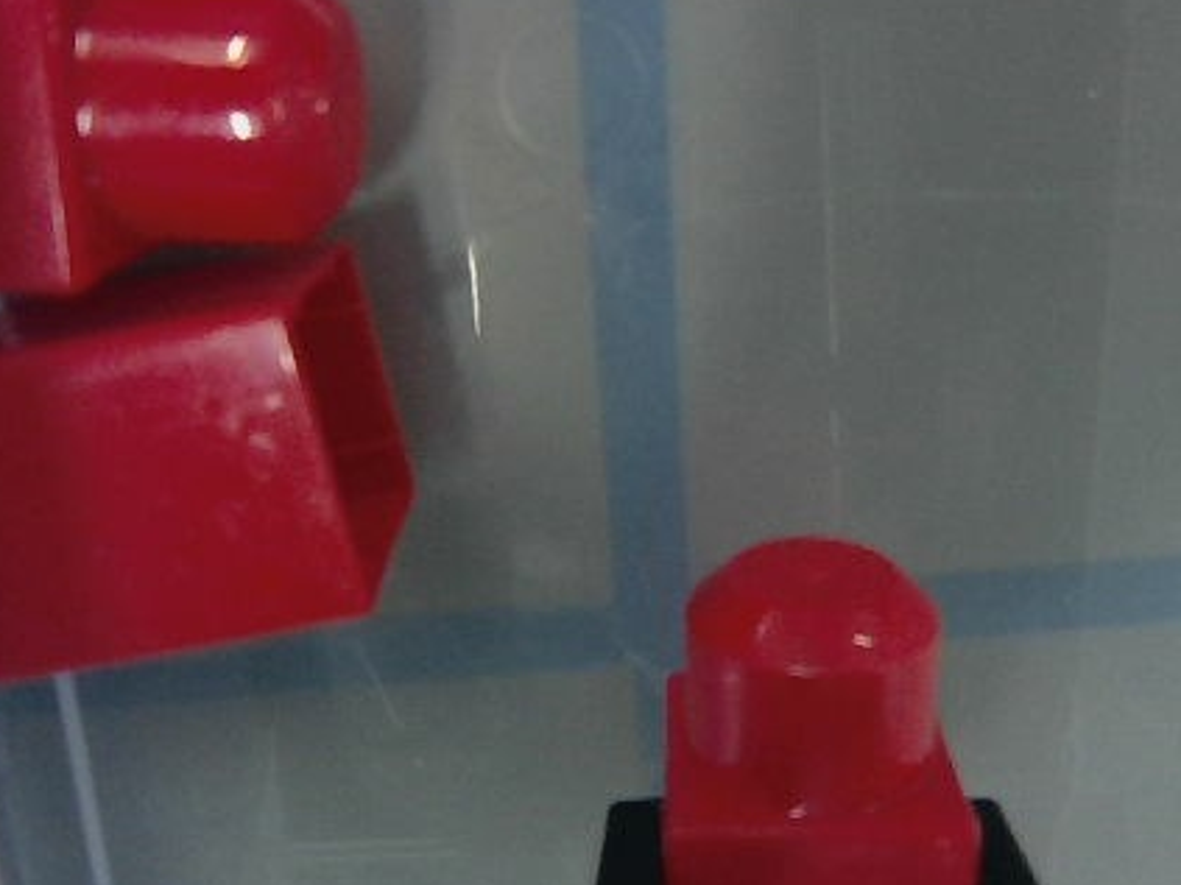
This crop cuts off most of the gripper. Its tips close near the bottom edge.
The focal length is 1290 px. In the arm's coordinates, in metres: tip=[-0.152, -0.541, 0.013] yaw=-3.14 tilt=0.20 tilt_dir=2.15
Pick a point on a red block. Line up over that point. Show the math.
Red block: pixel (822, 836)
Going straight down, the gripper lands at: (803, 879)
Offset right in the image: about -0.003 m
Offset up in the image: about 0.025 m
Image right, in the arm's axes = (cos(yaw), sin(yaw)) = (cos(-3.14), sin(-3.14)) = (-1.000, -0.002)
Image up, in the arm's axes = (-sin(yaw), cos(yaw)) = (0.002, -1.000)
Move = offset right * image right + offset up * image up = -0.003 * (-1.000, -0.002) + 0.025 * (0.002, -1.000) = (0.003, -0.025) m
Target = tip + move = (-0.152, -0.541) + (0.003, -0.025) = (-0.149, -0.566) m
Length of the move = sqrt(0.003^2 + (-0.025)^2) = 0.025 m
Lined up before the move (within 0.02 m)? 0.025 >= 0.02, so no
